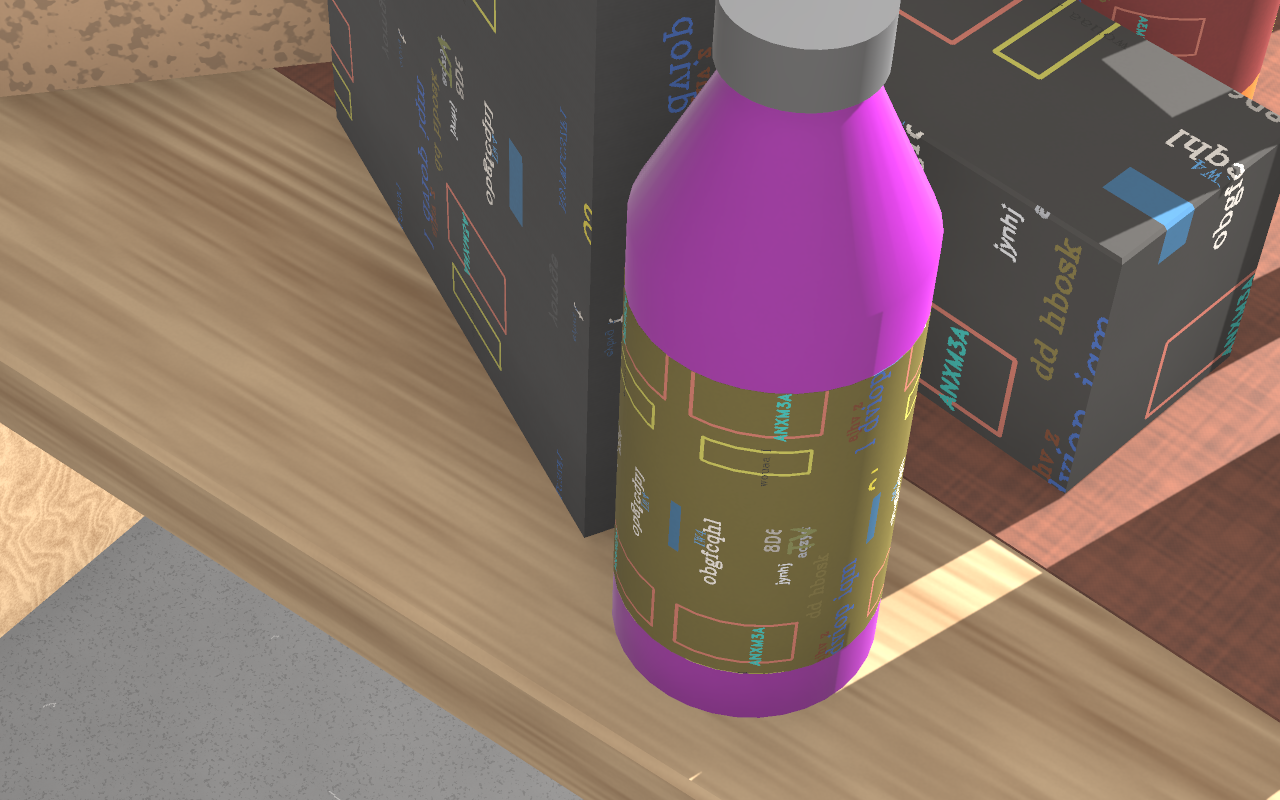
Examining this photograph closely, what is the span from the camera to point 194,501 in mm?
525

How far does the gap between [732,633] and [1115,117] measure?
142mm

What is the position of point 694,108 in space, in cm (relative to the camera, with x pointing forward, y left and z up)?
(40.0, -0.9, 5.0)

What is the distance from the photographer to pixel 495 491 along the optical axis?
51.8cm

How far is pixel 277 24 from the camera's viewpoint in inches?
23.86

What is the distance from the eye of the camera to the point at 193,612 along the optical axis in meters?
1.445

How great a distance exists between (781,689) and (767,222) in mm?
121

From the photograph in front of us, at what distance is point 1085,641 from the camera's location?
19.47 inches

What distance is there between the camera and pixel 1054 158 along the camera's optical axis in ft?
1.609

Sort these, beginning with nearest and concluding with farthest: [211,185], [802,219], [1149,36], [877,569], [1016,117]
[802,219] < [877,569] < [1016,117] < [1149,36] < [211,185]

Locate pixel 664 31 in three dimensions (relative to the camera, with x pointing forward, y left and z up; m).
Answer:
(0.415, -0.004, 0.065)

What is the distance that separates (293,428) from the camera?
0.529m

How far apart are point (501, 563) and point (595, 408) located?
0.047 m

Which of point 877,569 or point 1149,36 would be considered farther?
point 1149,36

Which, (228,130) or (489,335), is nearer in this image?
(489,335)

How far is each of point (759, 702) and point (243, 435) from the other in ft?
0.447

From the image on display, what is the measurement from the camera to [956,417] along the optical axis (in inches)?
21.07
